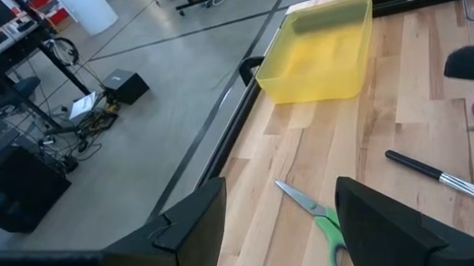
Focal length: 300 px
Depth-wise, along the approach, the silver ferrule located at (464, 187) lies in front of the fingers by 19 centimeters.
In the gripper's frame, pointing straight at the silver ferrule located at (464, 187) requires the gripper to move down.
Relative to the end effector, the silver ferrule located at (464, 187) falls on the right.
